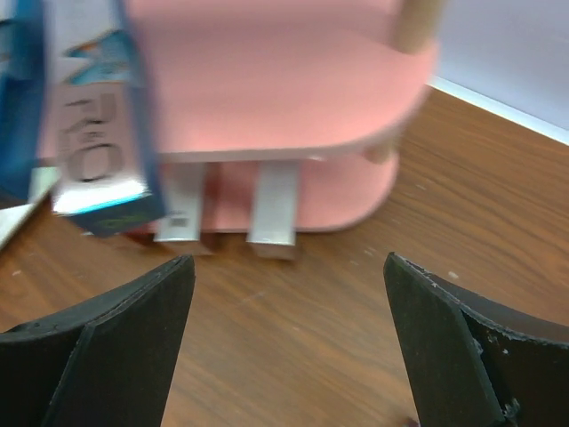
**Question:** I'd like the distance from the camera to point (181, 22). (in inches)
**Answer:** 11.2 inches.

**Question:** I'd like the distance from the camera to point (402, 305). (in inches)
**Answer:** 5.1 inches.

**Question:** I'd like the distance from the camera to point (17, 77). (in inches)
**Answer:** 9.6 inches.

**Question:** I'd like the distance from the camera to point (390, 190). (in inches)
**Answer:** 16.8 inches.

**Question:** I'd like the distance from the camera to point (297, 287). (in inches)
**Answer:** 15.5 inches.

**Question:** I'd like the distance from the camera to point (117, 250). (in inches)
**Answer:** 16.9 inches.

